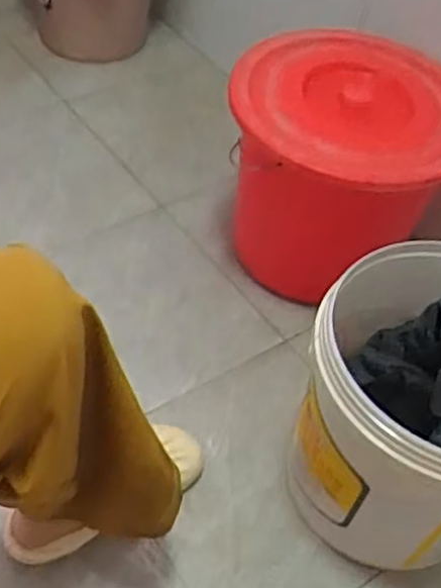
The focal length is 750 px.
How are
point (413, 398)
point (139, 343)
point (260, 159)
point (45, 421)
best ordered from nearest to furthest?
1. point (45, 421)
2. point (413, 398)
3. point (260, 159)
4. point (139, 343)

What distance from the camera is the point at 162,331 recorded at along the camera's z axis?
3.472 ft

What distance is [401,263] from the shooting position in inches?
31.64

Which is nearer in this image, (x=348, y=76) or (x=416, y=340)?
(x=416, y=340)

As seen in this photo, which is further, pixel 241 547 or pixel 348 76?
pixel 348 76

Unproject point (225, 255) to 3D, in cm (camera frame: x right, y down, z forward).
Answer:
(0.7, -5.9, 115.8)

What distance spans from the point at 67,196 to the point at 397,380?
0.725m

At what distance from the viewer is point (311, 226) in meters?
1.014

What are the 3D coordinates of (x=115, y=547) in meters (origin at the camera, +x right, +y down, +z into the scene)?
(-0.116, 0.280, 0.806)

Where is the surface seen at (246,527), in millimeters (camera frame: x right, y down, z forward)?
(30, 265, 834)

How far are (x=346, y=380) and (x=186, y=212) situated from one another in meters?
0.630

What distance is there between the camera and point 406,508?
710mm

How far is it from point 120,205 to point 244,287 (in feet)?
0.953

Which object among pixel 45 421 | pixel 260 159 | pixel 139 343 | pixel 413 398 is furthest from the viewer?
pixel 139 343

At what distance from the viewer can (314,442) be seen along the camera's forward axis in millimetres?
762

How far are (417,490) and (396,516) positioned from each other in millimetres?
80

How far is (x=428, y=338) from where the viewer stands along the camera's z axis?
774 mm

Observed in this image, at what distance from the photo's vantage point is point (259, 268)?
1116 mm

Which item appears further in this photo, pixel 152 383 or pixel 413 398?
pixel 152 383

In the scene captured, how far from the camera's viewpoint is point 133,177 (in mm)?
1293

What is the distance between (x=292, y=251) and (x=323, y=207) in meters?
0.105

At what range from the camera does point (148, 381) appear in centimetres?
97.3

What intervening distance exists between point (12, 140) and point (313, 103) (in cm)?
58.2
